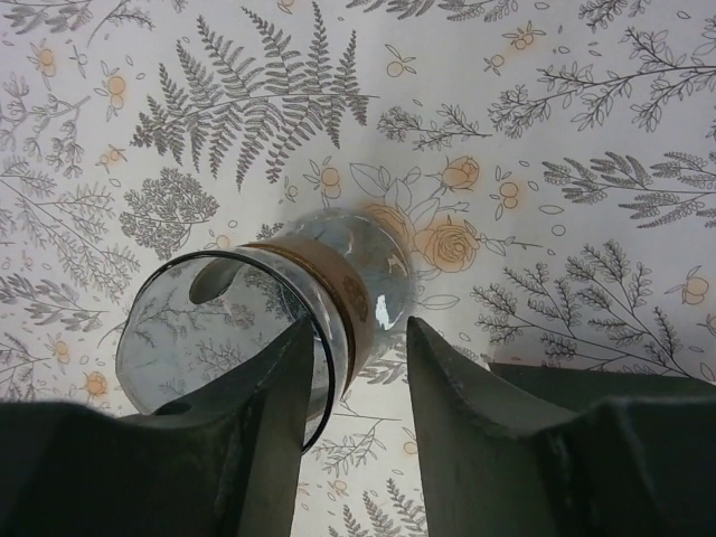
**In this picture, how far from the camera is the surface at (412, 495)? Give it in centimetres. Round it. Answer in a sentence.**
The image puts the surface at (412, 495) at a depth of 27 centimetres.

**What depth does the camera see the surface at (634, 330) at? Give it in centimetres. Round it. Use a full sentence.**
The distance between the camera and the surface at (634, 330) comes out to 22 centimetres.

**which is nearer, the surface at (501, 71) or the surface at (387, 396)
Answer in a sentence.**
Of the surface at (501, 71) and the surface at (387, 396), the lower depth value goes to the surface at (501, 71).

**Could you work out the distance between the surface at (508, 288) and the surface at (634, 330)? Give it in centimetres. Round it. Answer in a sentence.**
The Euclidean distance from the surface at (508, 288) to the surface at (634, 330) measures 7 centimetres.

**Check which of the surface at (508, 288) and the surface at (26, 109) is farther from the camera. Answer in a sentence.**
Comparing the surface at (508, 288) with the surface at (26, 109), the object at greater depth is the surface at (26, 109).

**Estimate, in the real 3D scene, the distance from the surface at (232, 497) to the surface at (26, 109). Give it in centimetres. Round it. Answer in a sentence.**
Taking depth into account, the surface at (232, 497) and the surface at (26, 109) are 35 centimetres apart.

